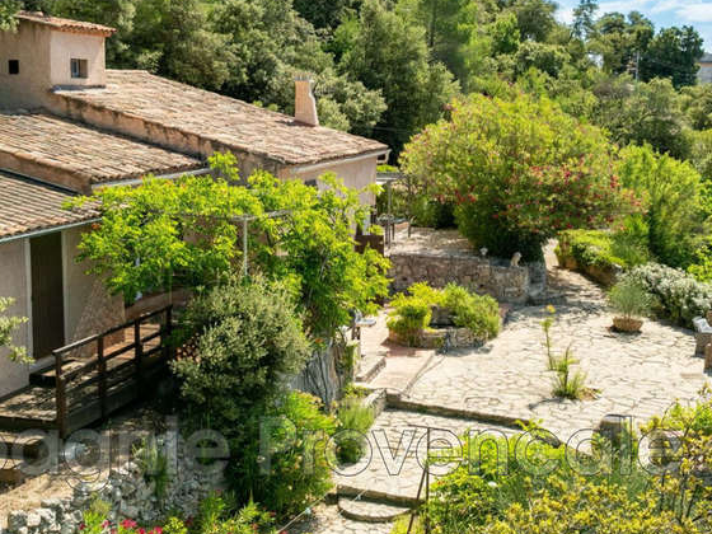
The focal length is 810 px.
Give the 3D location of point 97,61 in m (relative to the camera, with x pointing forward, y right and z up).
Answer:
(18.22, -5.88, 4.70)

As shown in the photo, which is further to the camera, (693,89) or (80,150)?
(693,89)

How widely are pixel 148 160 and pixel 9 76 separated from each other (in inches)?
195

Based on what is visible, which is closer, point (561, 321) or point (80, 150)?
point (80, 150)

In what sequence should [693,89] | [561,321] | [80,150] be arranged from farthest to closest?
[693,89] → [561,321] → [80,150]

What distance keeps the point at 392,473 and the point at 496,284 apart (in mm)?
10431

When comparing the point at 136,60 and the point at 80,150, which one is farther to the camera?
the point at 136,60

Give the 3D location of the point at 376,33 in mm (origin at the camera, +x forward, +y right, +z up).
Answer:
(38570, 1030, 11455)

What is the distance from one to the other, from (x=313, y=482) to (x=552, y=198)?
41.7 feet

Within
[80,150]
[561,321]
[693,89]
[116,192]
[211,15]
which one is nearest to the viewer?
[116,192]

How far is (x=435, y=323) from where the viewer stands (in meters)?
19.8

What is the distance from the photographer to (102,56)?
61.0 ft

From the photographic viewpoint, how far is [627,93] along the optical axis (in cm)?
4711

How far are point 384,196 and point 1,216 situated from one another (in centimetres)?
1796

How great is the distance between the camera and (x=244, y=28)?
31070 mm

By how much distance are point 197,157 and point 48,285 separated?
14.1 ft

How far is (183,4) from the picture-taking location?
89.9 ft

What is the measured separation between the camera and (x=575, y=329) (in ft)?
67.2

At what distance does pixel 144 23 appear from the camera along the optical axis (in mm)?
26662

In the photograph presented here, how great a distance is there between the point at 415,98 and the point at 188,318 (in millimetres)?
28610

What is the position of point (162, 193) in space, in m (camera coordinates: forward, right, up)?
(12.45, -2.97, 1.15)

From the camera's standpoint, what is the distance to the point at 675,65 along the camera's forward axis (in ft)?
251

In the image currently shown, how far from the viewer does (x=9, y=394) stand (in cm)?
1204
